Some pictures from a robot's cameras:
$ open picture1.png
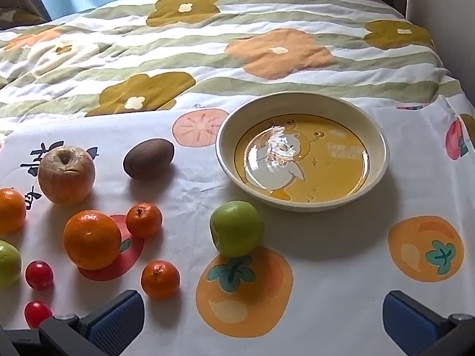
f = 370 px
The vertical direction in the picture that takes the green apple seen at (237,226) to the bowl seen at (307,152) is up.
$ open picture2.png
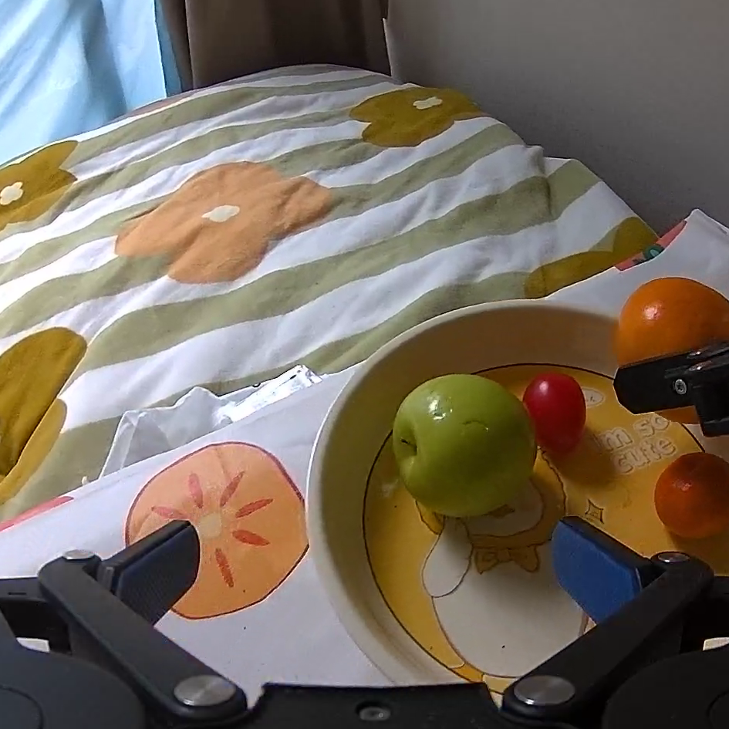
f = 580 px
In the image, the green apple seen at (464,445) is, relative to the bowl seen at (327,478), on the right.
